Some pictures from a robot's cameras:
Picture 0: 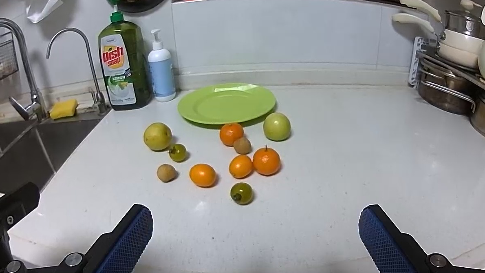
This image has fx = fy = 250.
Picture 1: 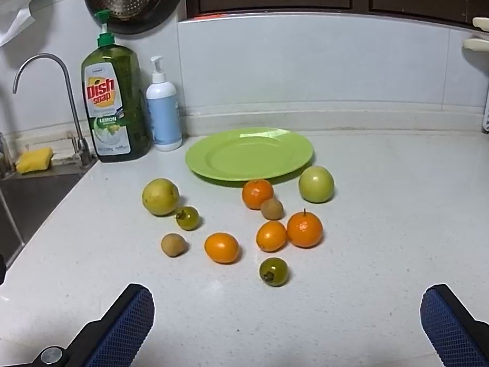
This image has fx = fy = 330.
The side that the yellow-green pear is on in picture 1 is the left.
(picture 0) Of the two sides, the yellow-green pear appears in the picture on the left.
